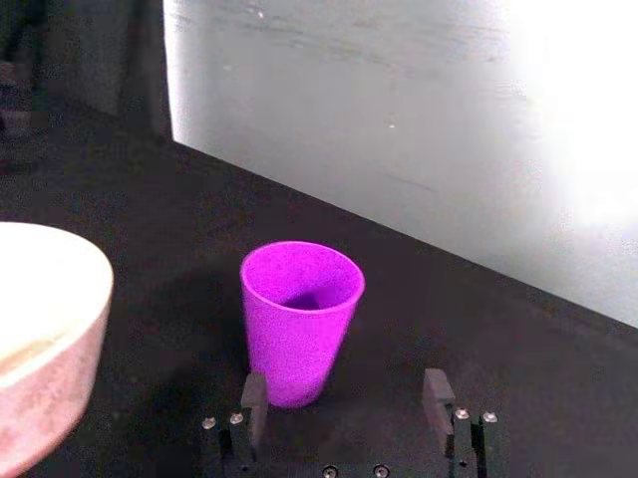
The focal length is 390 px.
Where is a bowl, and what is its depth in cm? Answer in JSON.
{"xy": [41, 329], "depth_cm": 23.3}
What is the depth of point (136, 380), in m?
0.24
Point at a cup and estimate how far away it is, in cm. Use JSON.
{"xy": [298, 319], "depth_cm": 19.2}
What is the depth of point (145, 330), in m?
0.28
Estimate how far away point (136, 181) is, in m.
0.46
